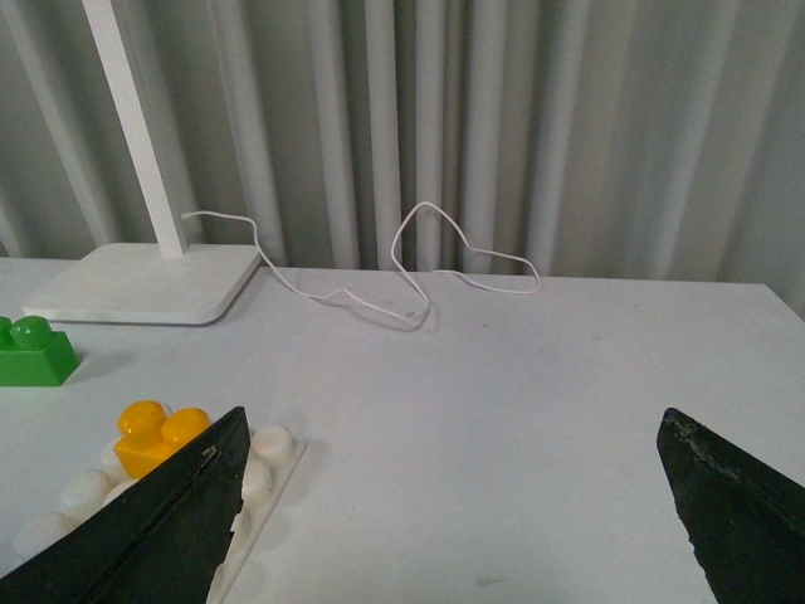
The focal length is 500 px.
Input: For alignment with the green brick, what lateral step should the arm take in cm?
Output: 30.5cm to the left
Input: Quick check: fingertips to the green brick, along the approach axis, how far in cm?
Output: 25.2cm
